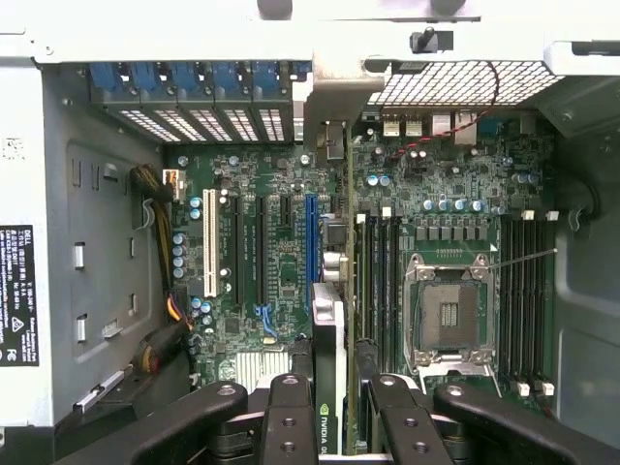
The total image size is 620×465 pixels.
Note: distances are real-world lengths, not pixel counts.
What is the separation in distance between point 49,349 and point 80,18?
0.15 m

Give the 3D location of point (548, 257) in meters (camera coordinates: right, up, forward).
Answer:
(0.203, -0.017, 0.319)

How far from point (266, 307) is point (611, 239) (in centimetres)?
25.8

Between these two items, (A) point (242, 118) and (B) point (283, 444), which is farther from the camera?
(A) point (242, 118)

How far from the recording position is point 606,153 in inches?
10.47

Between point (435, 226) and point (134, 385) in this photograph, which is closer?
point (134, 385)

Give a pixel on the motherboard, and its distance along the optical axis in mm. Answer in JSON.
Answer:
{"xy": [282, 262], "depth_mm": 317}

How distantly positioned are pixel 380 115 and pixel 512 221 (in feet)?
0.47

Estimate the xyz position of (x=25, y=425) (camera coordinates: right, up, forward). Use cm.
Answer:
(-13.0, -8.6, 17.3)

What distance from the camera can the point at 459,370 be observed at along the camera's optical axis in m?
0.31

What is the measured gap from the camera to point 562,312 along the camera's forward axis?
1.032 feet

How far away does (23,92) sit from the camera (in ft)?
0.55

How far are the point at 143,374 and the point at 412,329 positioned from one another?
207 millimetres

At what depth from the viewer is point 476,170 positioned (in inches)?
12.54

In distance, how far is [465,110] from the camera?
286 millimetres

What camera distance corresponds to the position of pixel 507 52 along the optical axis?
0.17 meters

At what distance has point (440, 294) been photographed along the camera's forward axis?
319 millimetres

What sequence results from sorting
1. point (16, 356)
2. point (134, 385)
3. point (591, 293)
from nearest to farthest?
1. point (16, 356)
2. point (134, 385)
3. point (591, 293)

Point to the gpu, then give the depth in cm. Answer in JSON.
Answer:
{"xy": [329, 334], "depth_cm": 13.2}
